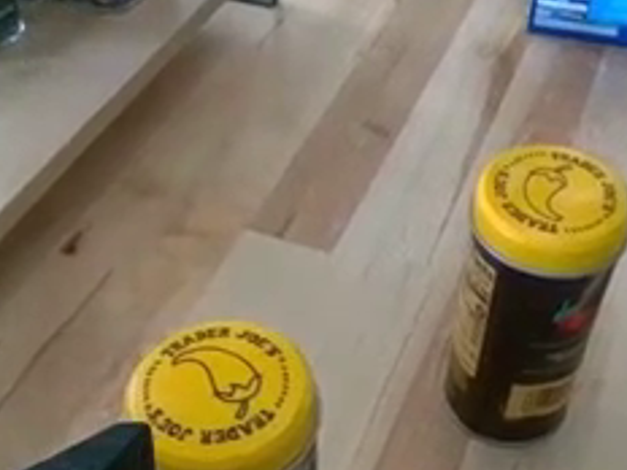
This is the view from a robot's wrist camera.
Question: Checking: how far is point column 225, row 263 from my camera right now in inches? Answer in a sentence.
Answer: The estimated depth of point column 225, row 263 from the camera is 16.0 in.

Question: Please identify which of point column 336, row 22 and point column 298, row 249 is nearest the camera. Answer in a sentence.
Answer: Between point column 336, row 22 and point column 298, row 249, the one more in the foreground is point column 298, row 249.

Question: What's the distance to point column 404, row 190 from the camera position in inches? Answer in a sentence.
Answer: In this image, the depth of point column 404, row 190 is roughly 17.5 in.

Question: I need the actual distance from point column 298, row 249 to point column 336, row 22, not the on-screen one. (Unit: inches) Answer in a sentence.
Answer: Between point column 298, row 249 and point column 336, row 22, the distance is 8.2 in.

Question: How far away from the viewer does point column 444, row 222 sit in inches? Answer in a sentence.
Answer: In this image, the depth of point column 444, row 222 is roughly 16.8 in.

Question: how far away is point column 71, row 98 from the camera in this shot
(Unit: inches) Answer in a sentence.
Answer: The range from the camera to point column 71, row 98 is 16.8 in.

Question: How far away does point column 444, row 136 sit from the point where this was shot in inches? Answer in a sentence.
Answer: The depth at point column 444, row 136 is 18.7 in.

